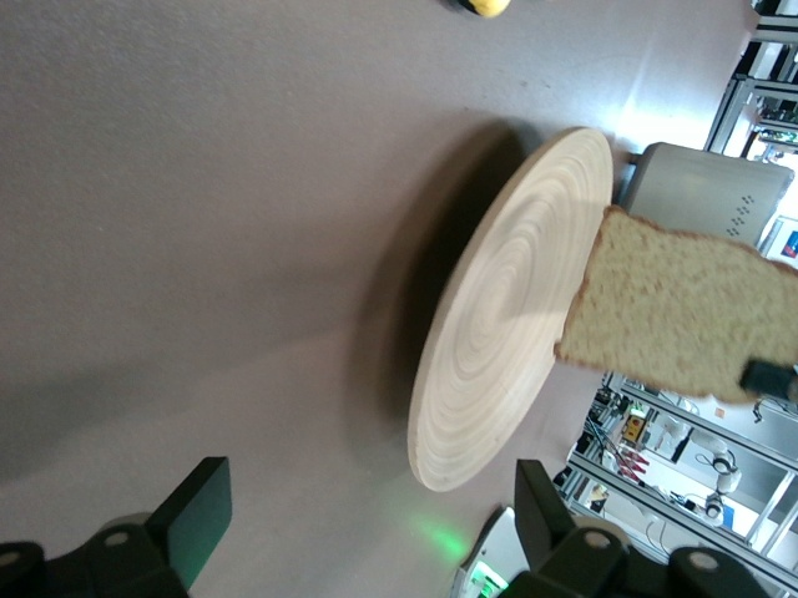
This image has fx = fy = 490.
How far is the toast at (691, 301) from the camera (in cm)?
29.2
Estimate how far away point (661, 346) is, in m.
0.291
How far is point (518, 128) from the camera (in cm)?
34.1
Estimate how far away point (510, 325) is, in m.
0.446
